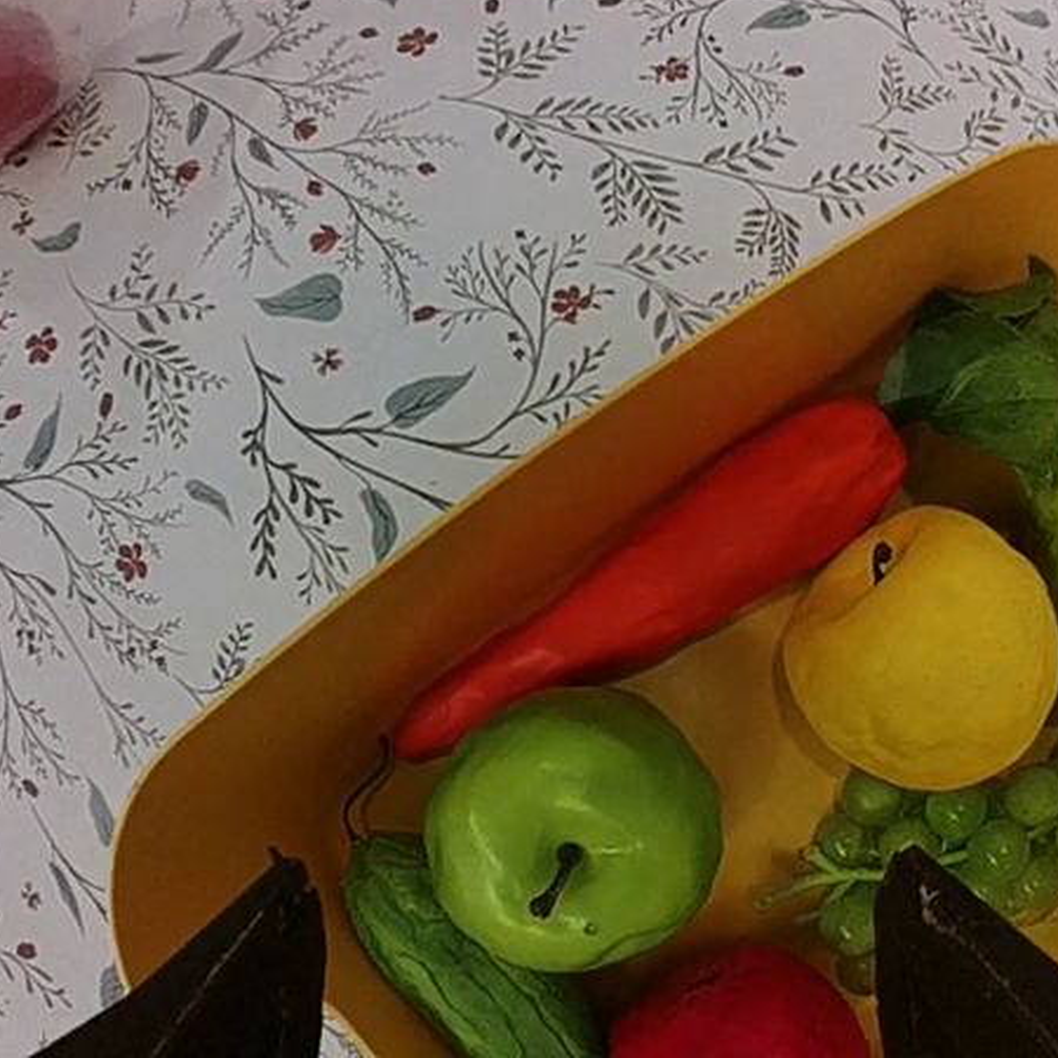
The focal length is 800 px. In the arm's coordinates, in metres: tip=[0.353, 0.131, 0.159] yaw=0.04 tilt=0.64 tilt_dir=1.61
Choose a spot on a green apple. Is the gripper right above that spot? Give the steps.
Green apple: pixel (574, 828)
Going straight down, the gripper lands at: (595, 791)
Offset right in the image ≈ -0.005 m
Offset up in the image ≈ -0.010 m
Image right, in the arm's axes = (cos(yaw), sin(yaw)) = (cos(0.04), sin(0.04)) = (0.999, 0.040)
Image up, in the arm's axes = (-sin(yaw), cos(yaw)) = (-0.040, 0.999)
Move = offset right * image right + offset up * image up = -0.005 * (0.999, 0.040) + (-0.010) * (-0.040, 0.999) = (-0.005, -0.010) m
Goal = tip + move = (0.353, 0.131) + (-0.005, -0.010) = (0.348, 0.121) m
Length of the move = sqrt((-0.005)^2 + (-0.010)^2) = 0.011 m
Lined up (within 0.02 m)? 0.011 < 0.02, so yes
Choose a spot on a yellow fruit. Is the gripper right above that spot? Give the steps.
Yellow fruit: pixel (920, 647)
Going straight down, the gripper lands at: (595, 791)
Offset right in the image ≈ 0.079 m
Offset up in the image ≈ 0.029 m
Image right, in the arm's axes = (cos(yaw), sin(yaw)) = (cos(0.04), sin(0.04)) = (0.999, 0.040)
Image up, in the arm's axes = (-sin(yaw), cos(yaw)) = (-0.040, 0.999)
Move = offset right * image right + offset up * image up = 0.079 * (0.999, 0.040) + 0.029 * (-0.040, 0.999) = (0.078, 0.032) m
Goal = tip + move = (0.353, 0.131) + (0.078, 0.032) = (0.431, 0.163) m
Length of the move = sqrt(0.078^2 + 0.032^2) = 0.084 m
Lined up (within 0.02 m)? 0.084 >= 0.02, so no
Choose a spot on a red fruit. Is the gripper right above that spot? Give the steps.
Red fruit: pixel (748, 1000)
Going straight down, the gripper lands at: (595, 791)
Offset right in the image ≈ 0.038 m
Offset up in the image ≈ -0.064 m
Image right, in the arm's axes = (cos(yaw), sin(yaw)) = (cos(0.04), sin(0.04)) = (0.999, 0.040)
Image up, in the arm's axes = (-sin(yaw), cos(yaw)) = (-0.040, 0.999)
Move = offset right * image right + offset up * image up = 0.038 * (0.999, 0.040) + (-0.064) * (-0.040, 0.999) = (0.041, -0.062) m
Goal = tip + move = (0.353, 0.131) + (0.041, -0.062) = (0.394, 0.069) m
Length of the move = sqrt(0.041^2 + (-0.062)^2) = 0.074 m
Lined up (within 0.02 m)? 0.074 >= 0.02, so no
